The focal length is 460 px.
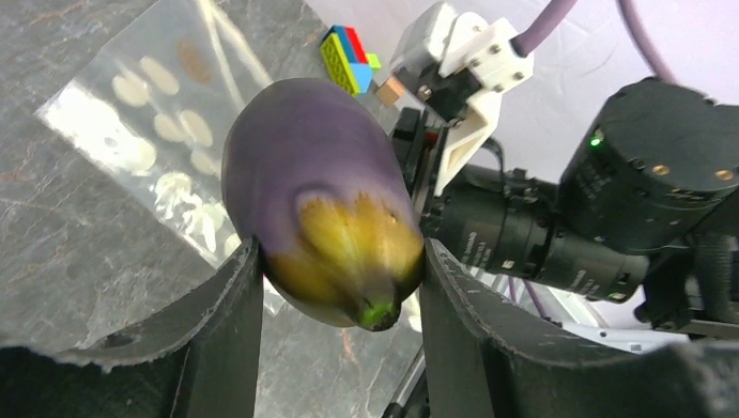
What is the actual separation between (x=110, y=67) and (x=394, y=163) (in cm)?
42.3

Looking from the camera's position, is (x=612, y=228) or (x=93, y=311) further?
(x=93, y=311)

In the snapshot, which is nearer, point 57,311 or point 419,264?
point 419,264

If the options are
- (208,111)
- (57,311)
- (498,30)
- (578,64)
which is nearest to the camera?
(498,30)

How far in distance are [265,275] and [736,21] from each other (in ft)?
1.869

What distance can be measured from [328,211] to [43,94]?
0.413 m

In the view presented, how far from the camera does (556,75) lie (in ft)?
1.946

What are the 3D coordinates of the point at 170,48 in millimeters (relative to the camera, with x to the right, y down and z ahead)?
(-223, -179, 500)

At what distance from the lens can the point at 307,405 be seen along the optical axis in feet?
1.440

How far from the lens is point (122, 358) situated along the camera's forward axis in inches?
2.37

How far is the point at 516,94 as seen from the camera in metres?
0.634

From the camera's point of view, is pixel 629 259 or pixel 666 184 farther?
pixel 629 259

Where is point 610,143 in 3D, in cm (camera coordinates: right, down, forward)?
(9.2, -2.5, 17.9)

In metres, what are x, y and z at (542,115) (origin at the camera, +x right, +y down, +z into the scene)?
(0.235, -0.127, 0.633)

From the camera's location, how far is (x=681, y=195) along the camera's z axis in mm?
171

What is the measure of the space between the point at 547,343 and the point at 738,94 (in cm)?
59.0

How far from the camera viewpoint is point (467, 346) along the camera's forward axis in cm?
8.1

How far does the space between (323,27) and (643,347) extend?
0.555 metres

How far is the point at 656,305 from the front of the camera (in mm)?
247

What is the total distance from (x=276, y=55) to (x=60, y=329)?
1.312ft

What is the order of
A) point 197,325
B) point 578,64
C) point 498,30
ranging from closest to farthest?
point 197,325 < point 498,30 < point 578,64

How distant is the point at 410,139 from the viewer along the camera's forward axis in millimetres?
242

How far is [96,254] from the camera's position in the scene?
38.1cm
